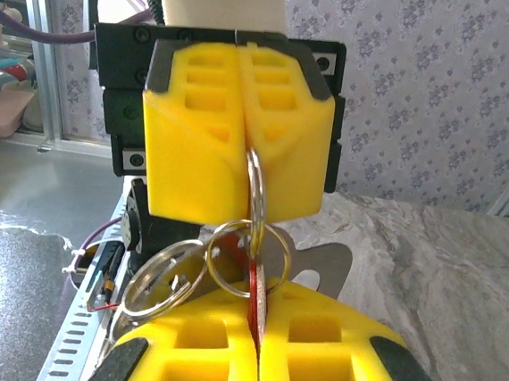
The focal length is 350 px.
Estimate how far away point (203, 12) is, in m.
0.14
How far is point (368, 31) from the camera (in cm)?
61.7
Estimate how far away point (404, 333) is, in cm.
46.9
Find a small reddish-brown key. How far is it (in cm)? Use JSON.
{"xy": [257, 282], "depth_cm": 7.5}
